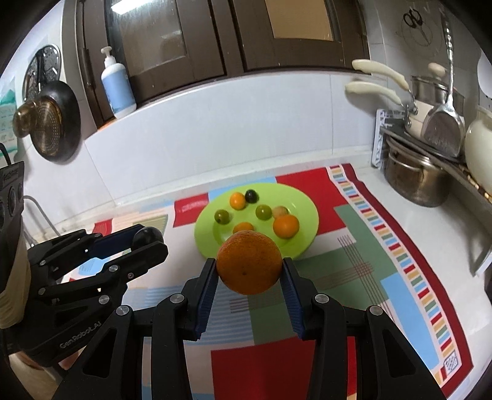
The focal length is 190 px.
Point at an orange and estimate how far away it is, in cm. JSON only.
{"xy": [248, 258], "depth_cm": 10.0}
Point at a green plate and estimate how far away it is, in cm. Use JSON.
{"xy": [211, 234], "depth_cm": 33.1}
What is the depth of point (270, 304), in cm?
22.7
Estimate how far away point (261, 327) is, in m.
0.203
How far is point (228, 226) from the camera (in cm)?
35.0
